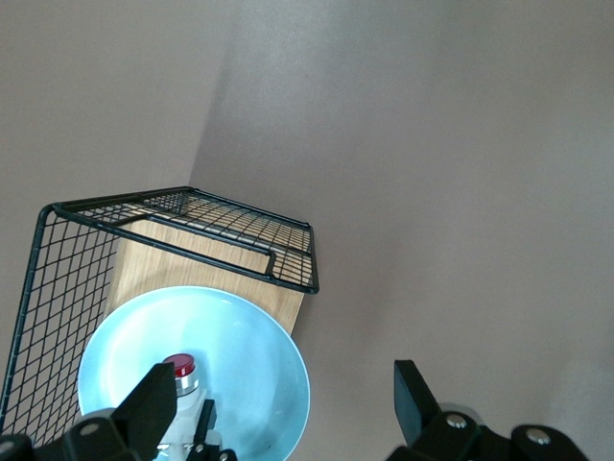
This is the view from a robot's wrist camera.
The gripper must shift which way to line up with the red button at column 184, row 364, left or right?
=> Left
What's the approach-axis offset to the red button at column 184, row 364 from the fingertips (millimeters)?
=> 123 millimeters
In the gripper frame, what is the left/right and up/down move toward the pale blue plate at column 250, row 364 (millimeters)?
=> Left by 36 millimeters and down by 66 millimeters
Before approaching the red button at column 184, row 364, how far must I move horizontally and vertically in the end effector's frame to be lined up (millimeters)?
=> Left by 87 millimeters and down by 59 millimeters
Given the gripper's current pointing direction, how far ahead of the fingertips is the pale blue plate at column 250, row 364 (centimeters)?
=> 14 centimeters
